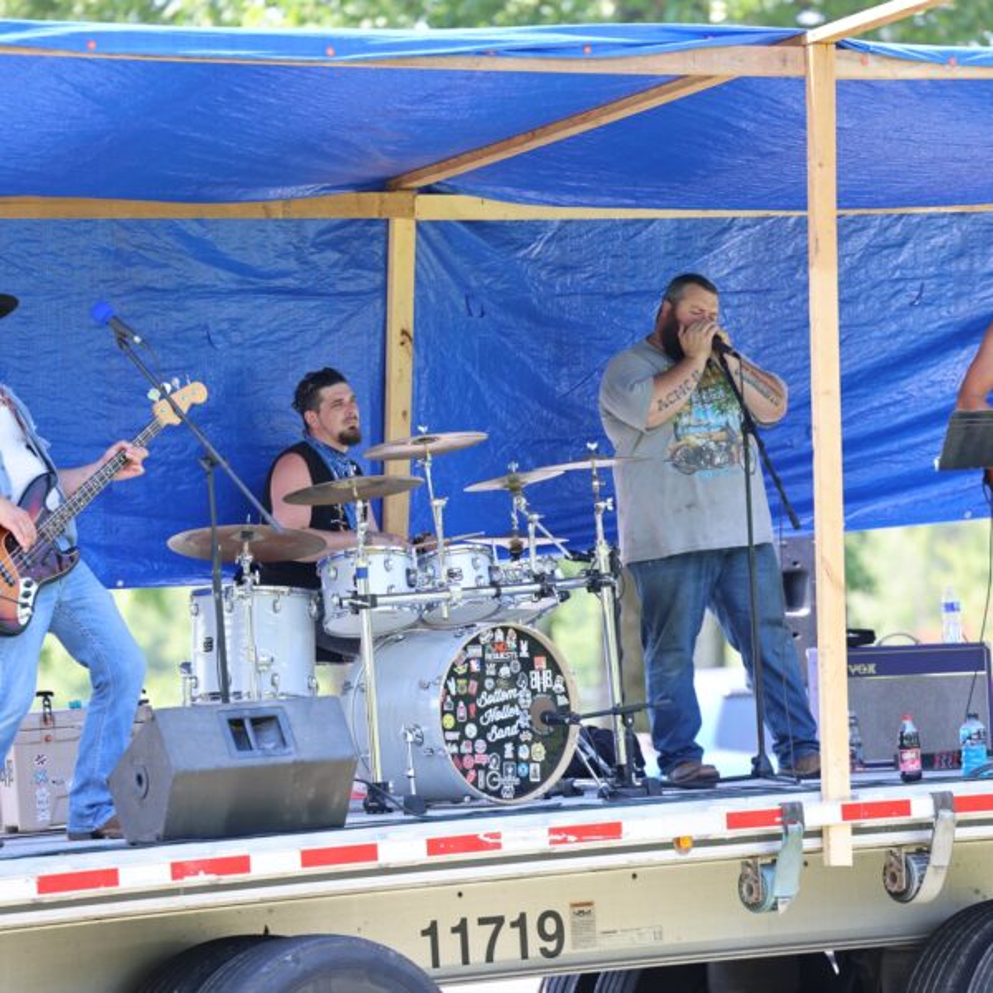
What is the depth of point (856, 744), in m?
13.944
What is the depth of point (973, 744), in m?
13.705
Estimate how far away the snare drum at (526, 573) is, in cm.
1271.8
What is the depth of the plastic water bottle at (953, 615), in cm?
1529.6
